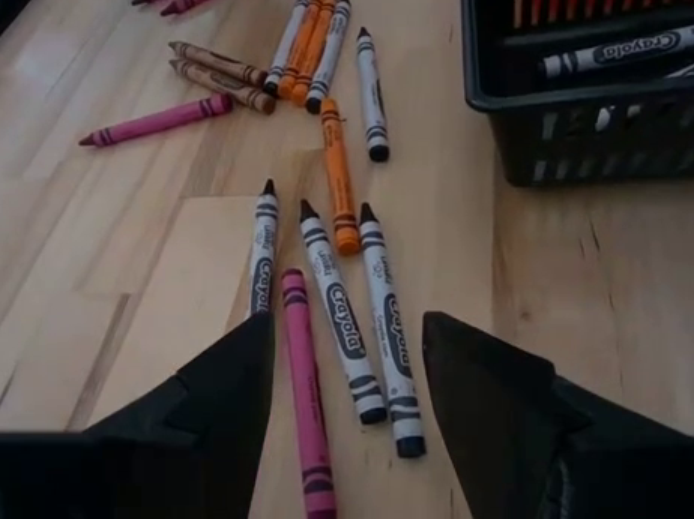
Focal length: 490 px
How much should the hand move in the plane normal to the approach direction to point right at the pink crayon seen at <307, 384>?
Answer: Left 1.2 cm, down 3.7 cm.
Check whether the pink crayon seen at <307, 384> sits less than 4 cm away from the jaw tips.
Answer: No.
